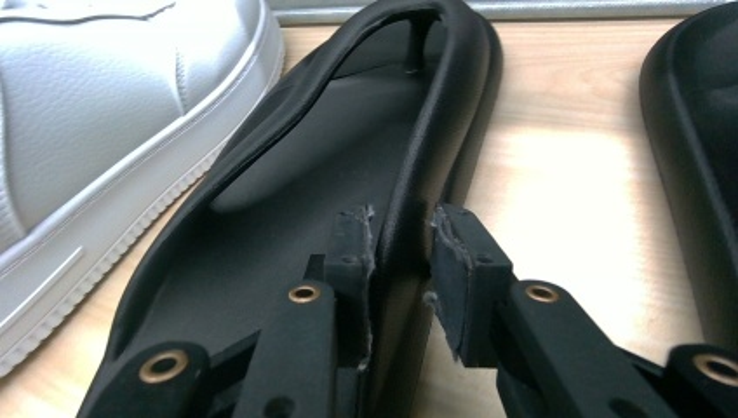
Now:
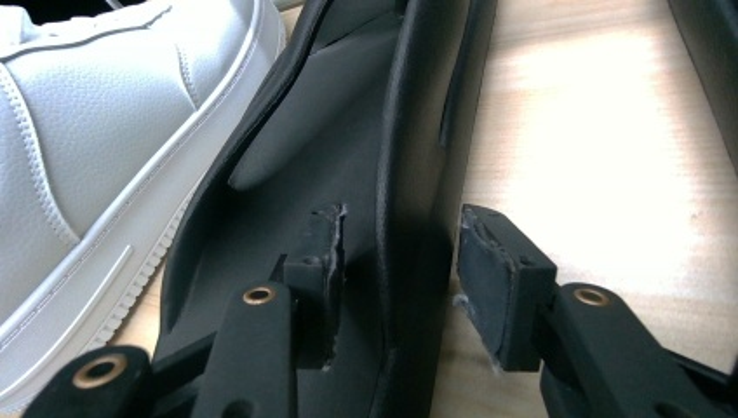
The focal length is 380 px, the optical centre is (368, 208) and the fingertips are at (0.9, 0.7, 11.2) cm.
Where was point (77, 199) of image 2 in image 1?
[33, 190]
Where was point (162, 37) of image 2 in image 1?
[162, 33]
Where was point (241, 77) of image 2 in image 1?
[235, 89]
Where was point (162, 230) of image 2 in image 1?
[120, 235]
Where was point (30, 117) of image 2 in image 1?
[2, 92]
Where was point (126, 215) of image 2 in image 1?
[84, 214]
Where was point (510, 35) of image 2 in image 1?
[506, 112]
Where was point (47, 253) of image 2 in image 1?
out of view
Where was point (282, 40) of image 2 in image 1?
[280, 59]
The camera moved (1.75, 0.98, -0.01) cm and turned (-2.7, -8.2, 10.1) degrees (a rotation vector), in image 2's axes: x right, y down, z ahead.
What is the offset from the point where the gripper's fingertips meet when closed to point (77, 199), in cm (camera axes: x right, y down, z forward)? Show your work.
Same point in image 1: (33, 190)
Lens distortion: small
With the camera's turn undone = (33, 190) rotated by (2.7, 8.2, -10.1) degrees = (119, 223)
Parallax in x = 119 − 77 = 42 px
Pixels from centre = 119 − 368 = -249 px
Depth = (focal length × move right − pixels from centre × move ahead) ÷ parallax = (380 × 1.75 − (-249) × (-0.01)) ÷ 42 = (665 − 2.49) ÷ 42 = 662.51 ÷ 42 = 15.8 cm
Right of the camera ≈ -12.3 cm
Down from the camera ≈ -0.4 cm
Offset = (right, down, depth) − fingertips = (-12.3, -0.4, 15.8) − (0.9, 0.7, 11.2) = (-13.2, -1.1, 4.6) cm
Would the fingertips close on that exact spot? no
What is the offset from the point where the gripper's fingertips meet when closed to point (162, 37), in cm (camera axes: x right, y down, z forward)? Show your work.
Same point in image 1: (162, 33)
Lens distortion: small
With the camera's turn undone = (162, 33) rotated by (2.7, 8.2, -10.1) degrees = (197, 57)
Parallax in x = 197 − 162 = 35 px
Pixels from centre = 197 − 368 = -171 px
Depth = (focal length × move right − pixels from centre × move ahead) ÷ parallax = (380 × 1.75 − (-171) × (-0.01)) ÷ 35 = (665 − 1.71) ÷ 35 = 663.29 ÷ 35 = 19.0 cm
Right of the camera ≈ -10.5 cm
Down from the camera ≈ -8.6 cm
Offset = (right, down, depth) − fingertips = (-10.5, -8.6, 19.0) − (0.9, 0.7, 11.2) = (-11.4, -9.3, 7.8) cm
Would the fingertips close on that exact spot? no
